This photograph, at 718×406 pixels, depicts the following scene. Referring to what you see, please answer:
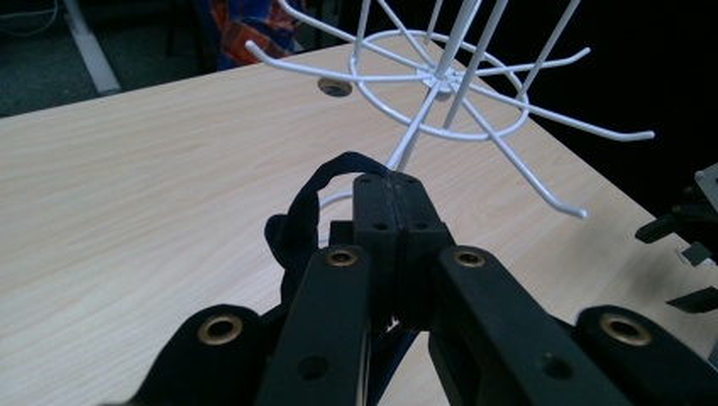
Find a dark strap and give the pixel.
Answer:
[298, 222]

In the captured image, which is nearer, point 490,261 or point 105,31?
point 490,261

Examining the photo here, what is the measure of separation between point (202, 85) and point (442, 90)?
36.7 cm

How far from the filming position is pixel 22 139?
357 mm

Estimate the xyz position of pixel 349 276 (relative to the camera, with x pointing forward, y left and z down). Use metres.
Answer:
(0.071, 0.002, 0.014)

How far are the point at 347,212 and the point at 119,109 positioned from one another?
0.28 metres

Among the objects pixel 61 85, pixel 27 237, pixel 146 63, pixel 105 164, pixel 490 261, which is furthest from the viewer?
pixel 146 63

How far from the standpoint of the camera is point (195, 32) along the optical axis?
3.497 feet

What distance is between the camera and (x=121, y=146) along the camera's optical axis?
377mm

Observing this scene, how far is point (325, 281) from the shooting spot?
0.228 feet

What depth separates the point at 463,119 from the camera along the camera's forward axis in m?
0.54

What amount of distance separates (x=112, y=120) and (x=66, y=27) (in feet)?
4.77

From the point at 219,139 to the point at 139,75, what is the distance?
118.8 centimetres

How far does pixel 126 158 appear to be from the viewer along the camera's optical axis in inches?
14.57

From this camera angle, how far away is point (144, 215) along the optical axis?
336 millimetres

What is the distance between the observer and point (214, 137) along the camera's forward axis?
0.41 m

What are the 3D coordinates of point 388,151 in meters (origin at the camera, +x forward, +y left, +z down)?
(0.460, -0.037, -0.065)
